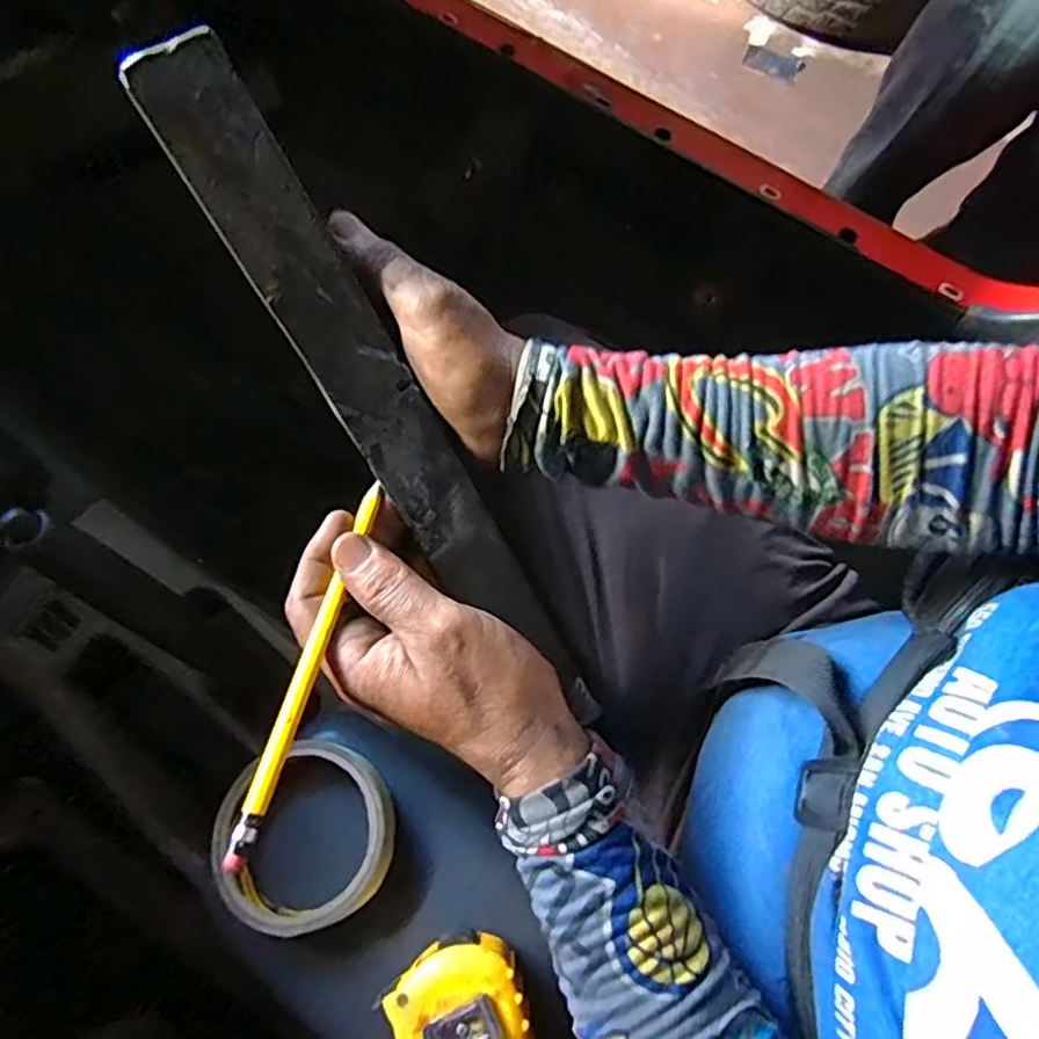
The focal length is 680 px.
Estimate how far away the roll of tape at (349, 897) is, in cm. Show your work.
Edges: (303, 739), (303, 936)
Physical size parallel to the image plane ≈ 10.0 cm
Apparent size = 936 - 739 = 197 px
Distance = focal length * physical size / apparent size = 680 * 10.0 / 197 = 34.5 cm
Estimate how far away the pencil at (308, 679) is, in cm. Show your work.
Edges: (375, 484), (231, 872)
Physical size parallel to the image plane ≈ 16.7 cm
Apparent size = sqrt((375 - 231)^2 + (872 - 484)^2) = 414 px
Distance = focal length * physical size / apparent size = 680 * 16.7 / 414 = 27.4 cm
